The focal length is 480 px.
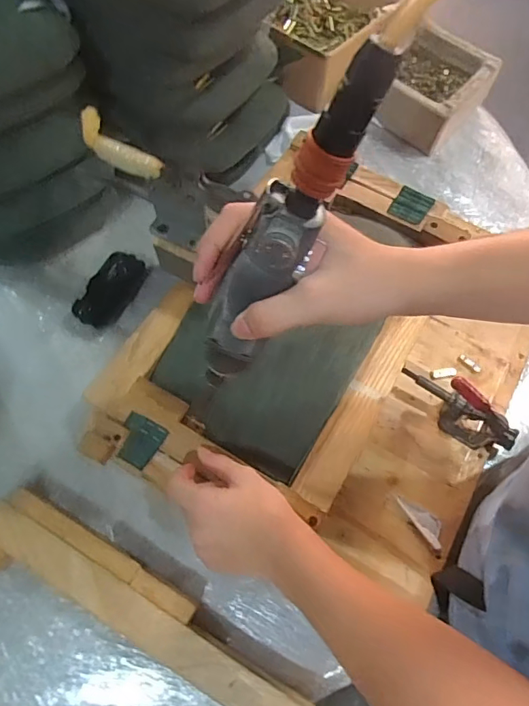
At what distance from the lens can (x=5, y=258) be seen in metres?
0.597

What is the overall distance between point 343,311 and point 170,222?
1.056 ft

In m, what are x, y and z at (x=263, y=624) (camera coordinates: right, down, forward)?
(-0.001, 0.285, 0.503)

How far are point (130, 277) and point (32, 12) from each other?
29.7 centimetres

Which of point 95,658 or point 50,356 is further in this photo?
point 50,356

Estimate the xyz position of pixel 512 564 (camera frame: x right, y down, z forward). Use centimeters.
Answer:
(18.3, 15.6, 35.3)

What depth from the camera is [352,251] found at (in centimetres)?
30.9

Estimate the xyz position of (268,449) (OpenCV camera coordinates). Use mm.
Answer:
(4, 102, 505)

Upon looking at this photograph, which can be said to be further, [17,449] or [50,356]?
[50,356]

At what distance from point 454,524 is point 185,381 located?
0.340m

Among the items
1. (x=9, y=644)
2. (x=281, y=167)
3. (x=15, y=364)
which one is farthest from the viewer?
(x=281, y=167)

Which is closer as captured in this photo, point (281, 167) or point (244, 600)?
point (244, 600)

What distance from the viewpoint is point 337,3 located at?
2.876 feet

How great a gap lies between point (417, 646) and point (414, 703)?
0.117ft

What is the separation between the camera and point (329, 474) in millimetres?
494

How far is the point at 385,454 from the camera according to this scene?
560 mm

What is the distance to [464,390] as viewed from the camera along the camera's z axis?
529 millimetres

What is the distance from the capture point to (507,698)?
27.3 centimetres

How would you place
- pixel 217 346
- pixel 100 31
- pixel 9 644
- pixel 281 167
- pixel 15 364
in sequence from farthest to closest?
pixel 281 167
pixel 15 364
pixel 100 31
pixel 9 644
pixel 217 346

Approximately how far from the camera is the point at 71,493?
1.752 feet

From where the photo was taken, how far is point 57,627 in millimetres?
486

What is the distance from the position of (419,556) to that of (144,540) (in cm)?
30.0

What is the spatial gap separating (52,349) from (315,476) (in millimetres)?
376
